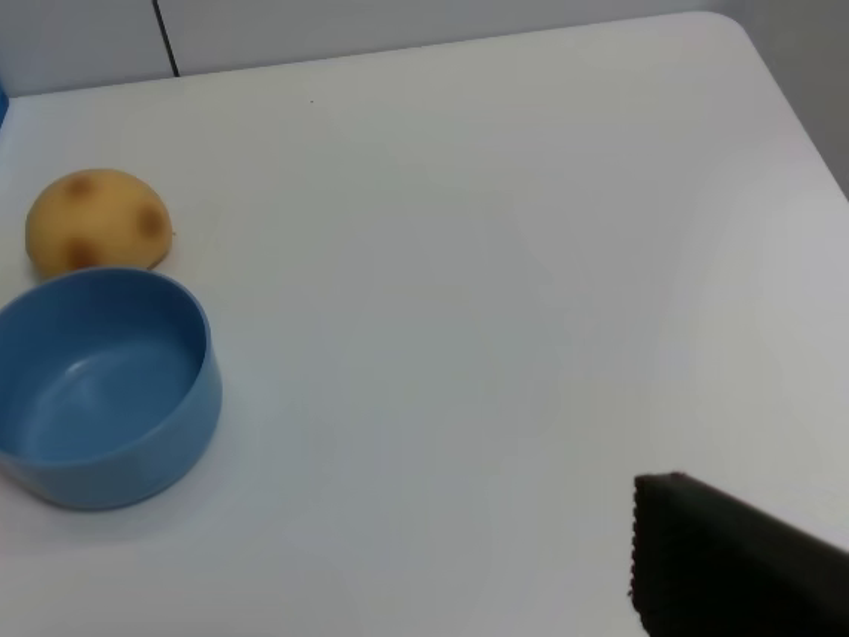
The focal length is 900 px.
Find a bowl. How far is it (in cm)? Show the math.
Pixel: (91, 391)
Endpoints: (62, 277), (119, 506)
Size in pixels = √((119 − 62)² + (506 − 277)²) = 236 px
Real size ≈ 11.9 cm
Depth = focal length × real size ÷ size in pixels = 900 × 11.9 ÷ 236 = 45.4 cm
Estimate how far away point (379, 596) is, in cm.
38.3
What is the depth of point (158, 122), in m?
0.611
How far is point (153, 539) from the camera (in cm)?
40.6
